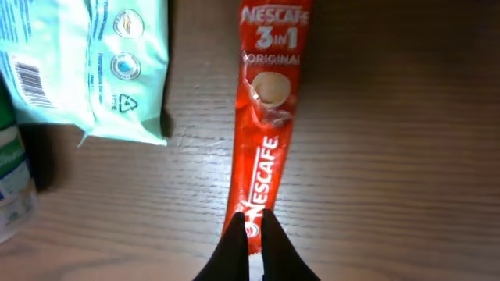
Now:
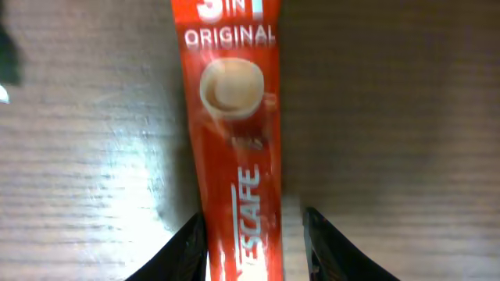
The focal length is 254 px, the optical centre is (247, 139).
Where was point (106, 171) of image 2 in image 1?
[212, 182]
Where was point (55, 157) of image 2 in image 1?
[185, 173]
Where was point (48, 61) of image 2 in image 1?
[185, 125]
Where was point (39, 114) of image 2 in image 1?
[179, 152]
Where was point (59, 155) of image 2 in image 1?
[188, 173]
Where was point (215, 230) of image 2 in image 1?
moved
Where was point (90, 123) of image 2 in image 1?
[204, 157]
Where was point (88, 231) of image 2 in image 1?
[201, 213]
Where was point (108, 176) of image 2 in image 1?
[213, 185]
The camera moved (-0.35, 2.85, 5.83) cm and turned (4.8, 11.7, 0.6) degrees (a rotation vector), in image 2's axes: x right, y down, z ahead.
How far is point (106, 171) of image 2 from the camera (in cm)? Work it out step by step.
Same point in image 1: (212, 182)
Lens distortion: small
Without the rotation = (212, 182) rotated by (-4.8, -11.7, -0.6) degrees = (156, 208)
Disparity in x = 156 − 106 = 50 px
Pixels from centre = 156 − 247 = -91 px
Depth = (focal length × move right − pixels from centre × move ahead) / disparity = (254 × (-0.35) − (-91) × 5.83) / 50 = (-88.9 − (-530.53)) / 50 = 441.63 / 50 = 8.8 cm
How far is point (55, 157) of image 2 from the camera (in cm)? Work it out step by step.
Same point in image 1: (185, 173)
Lens distortion: small
Without the rotation = (185, 173) rotated by (-4.8, -11.7, -0.6) degrees = (125, 200)
Disparity in x = 125 − 55 = 70 px
Pixels from centre = 125 − 247 = -122 px
Depth = (focal length × move right − pixels from centre × move ahead) / disparity = (254 × (-0.35) − (-122) × 5.83) / 70 = (-88.9 − (-711.26)) / 70 = 622.36 / 70 = 8.9 cm
